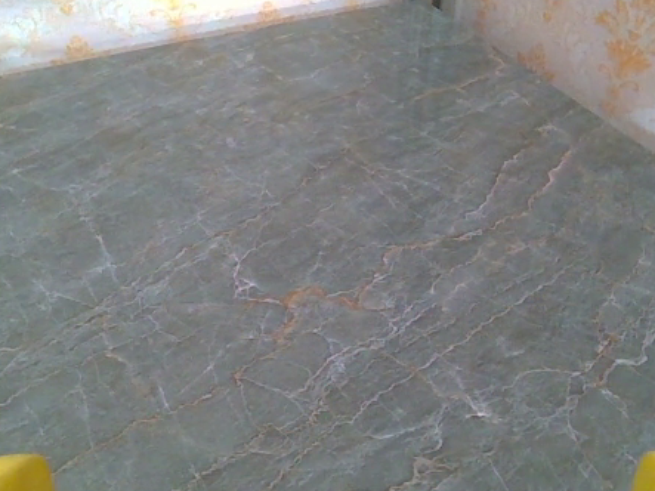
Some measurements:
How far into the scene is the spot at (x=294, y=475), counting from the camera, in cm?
17.4 centimeters.

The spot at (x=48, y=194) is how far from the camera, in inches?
11.1 inches.

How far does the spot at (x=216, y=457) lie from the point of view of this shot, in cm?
17.9 centimeters.

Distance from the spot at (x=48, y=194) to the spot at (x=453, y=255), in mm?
194 millimeters.

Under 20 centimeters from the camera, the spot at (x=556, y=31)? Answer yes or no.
No.

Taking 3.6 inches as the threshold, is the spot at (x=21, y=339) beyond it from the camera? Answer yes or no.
Yes.

